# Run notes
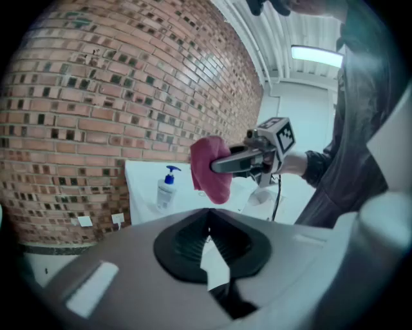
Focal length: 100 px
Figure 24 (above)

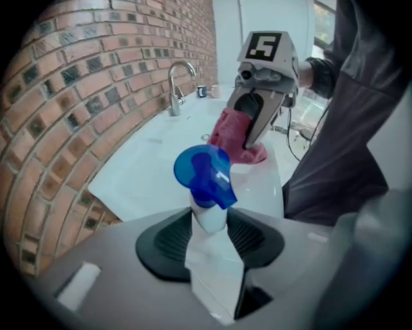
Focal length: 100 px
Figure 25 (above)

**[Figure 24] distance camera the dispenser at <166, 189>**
Measured from the camera, the dispenser at <166, 189> is 281 millimeters away.

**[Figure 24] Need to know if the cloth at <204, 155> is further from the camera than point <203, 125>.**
no

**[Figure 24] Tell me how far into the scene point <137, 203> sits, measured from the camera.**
The z-distance from the camera to point <137, 203> is 278 millimeters.

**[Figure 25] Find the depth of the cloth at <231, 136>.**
The distance from the camera to the cloth at <231, 136> is 131 millimeters.

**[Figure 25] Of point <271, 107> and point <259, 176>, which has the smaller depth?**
Depth-wise, of point <271, 107> and point <259, 176>, the nearer is point <271, 107>.

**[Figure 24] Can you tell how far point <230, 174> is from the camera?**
Point <230, 174> appears at a camera distance of 202 millimeters.

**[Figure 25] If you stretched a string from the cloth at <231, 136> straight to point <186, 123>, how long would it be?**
The segment joining the cloth at <231, 136> and point <186, 123> has a length of 353 millimeters.

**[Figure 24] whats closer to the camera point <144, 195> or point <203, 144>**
The nearer to the camera, of point <144, 195> and point <203, 144>, is point <203, 144>.

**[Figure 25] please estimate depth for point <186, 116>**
The distance between the camera and point <186, 116> comes out to 474 millimeters.

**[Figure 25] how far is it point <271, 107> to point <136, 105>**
Between point <271, 107> and point <136, 105>, the distance is 450 millimeters.

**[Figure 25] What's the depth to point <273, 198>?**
The camera sees point <273, 198> at a depth of 193 millimeters.

